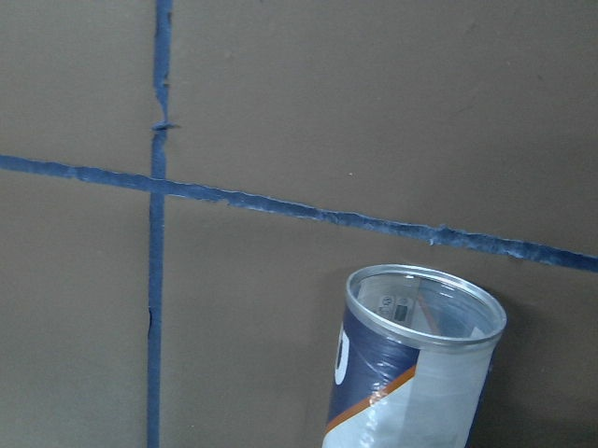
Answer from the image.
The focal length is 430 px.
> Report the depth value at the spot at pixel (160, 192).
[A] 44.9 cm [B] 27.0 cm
B
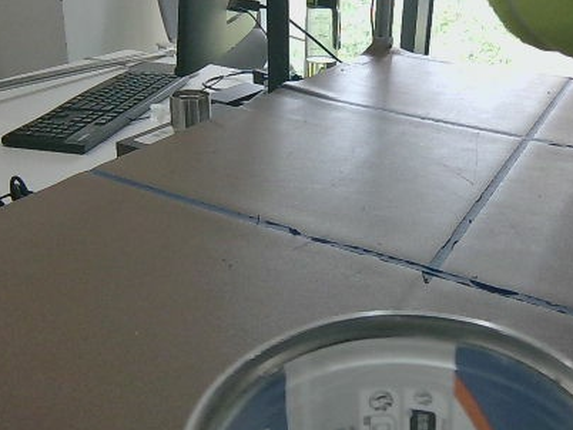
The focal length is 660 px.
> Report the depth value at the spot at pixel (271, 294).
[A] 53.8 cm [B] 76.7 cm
A
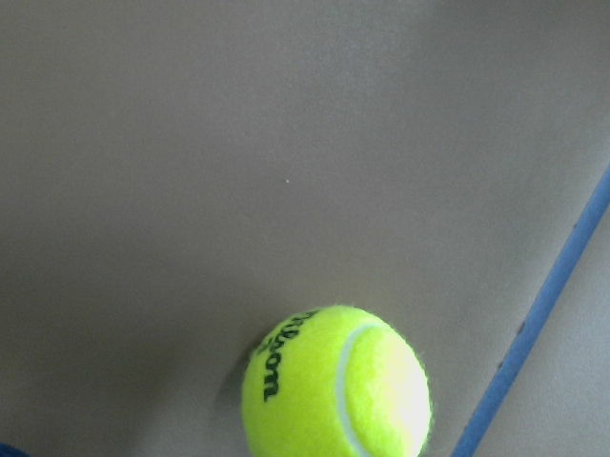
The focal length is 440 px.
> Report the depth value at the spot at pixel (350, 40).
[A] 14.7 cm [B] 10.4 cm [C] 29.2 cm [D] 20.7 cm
D
